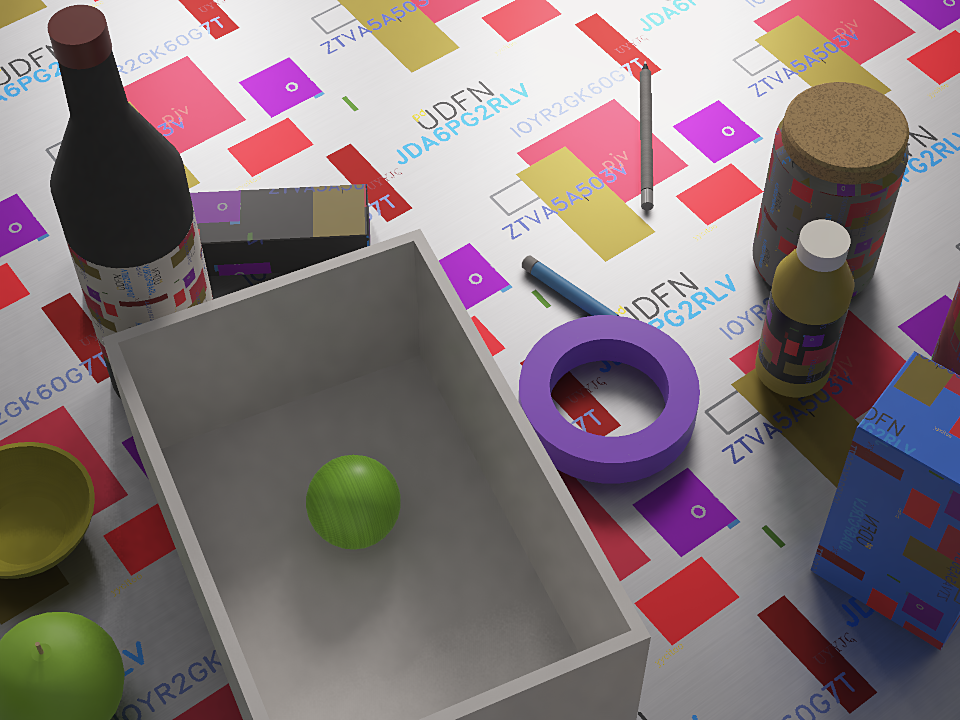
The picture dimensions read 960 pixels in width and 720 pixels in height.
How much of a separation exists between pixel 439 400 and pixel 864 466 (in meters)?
0.296

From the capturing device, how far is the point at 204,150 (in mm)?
1207

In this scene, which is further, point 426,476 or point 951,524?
point 426,476

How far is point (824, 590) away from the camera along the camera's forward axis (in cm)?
99.4

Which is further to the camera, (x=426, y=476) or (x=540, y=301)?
(x=540, y=301)

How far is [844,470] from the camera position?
90.8 centimetres

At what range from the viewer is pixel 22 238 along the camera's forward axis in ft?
3.801

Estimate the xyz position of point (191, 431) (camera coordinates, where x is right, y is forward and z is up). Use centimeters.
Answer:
(-18.3, 105.1, -4.5)

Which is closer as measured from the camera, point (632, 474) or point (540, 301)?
point (632, 474)

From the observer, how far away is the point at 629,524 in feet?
3.350

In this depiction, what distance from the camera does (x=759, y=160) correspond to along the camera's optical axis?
3.935 feet

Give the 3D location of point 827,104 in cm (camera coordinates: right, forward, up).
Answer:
(21.9, 104.5, 16.1)

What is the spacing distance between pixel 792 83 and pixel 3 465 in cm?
63.6

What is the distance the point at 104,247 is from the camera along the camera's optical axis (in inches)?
36.80

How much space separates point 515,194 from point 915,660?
1.409 ft

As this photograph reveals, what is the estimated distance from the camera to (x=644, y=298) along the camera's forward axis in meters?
1.125

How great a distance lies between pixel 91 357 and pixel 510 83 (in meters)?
0.379
